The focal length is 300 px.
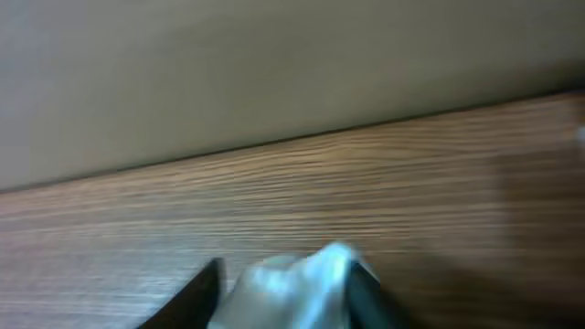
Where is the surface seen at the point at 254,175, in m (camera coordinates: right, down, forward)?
(-0.019, 0.006, 0.163)

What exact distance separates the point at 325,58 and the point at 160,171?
5.05 inches

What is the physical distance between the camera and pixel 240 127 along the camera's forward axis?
15.1 cm

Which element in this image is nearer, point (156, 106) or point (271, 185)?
point (156, 106)

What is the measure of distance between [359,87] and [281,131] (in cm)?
4.8

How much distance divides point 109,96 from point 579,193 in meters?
0.19

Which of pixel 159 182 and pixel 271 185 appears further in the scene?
pixel 159 182

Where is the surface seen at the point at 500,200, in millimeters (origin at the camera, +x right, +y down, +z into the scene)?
(87, 15, 121)

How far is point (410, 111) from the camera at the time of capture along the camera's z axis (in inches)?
5.60

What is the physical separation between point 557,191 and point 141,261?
0.20 m

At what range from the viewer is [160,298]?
0.485 feet

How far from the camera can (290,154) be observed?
0.528ft

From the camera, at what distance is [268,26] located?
97 millimetres

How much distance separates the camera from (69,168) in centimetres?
19.2

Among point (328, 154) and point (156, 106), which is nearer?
point (156, 106)

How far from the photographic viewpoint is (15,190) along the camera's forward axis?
0.725 ft

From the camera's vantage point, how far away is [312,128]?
6.10 inches

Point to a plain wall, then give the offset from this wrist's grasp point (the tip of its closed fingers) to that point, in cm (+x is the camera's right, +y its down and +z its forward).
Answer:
[273, 63], offset (-0.6, -7.2, 1.6)
